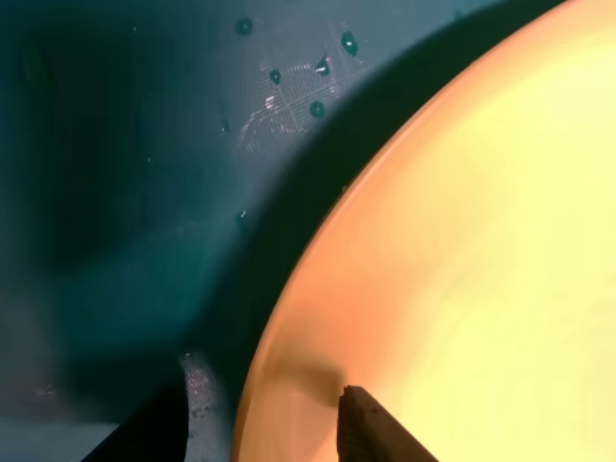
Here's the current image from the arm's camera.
Query: Should the gripper move right or left so that it ends up farther from the pale yellow plate at (508, 275)? Return JSON.
Result: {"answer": "left"}
Query: Reply with right or left: which side of the turquoise tray at (26, 206) is the pale yellow plate at (508, 275) on in the image? Return JSON.
Result: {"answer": "right"}
